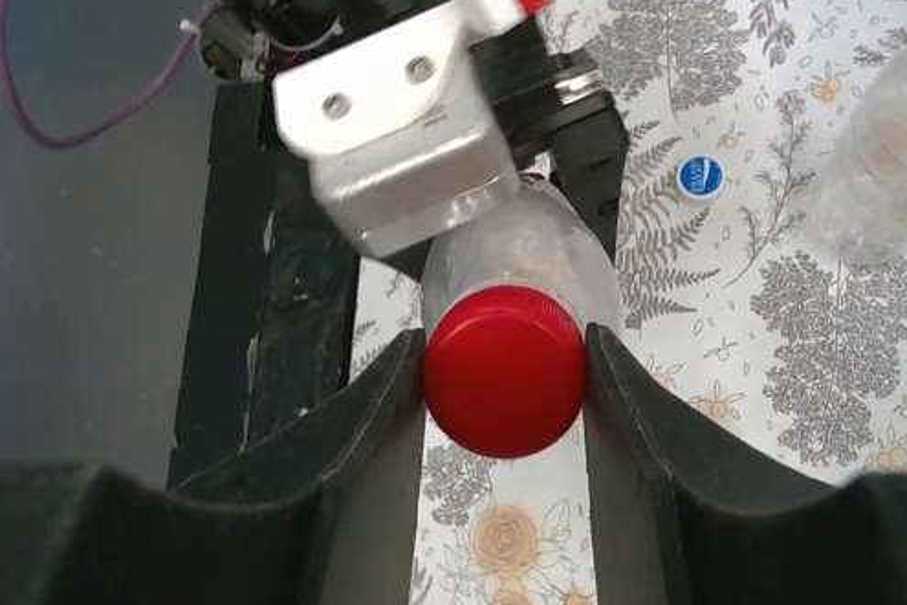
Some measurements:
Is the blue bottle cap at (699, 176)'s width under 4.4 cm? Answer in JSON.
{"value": true}
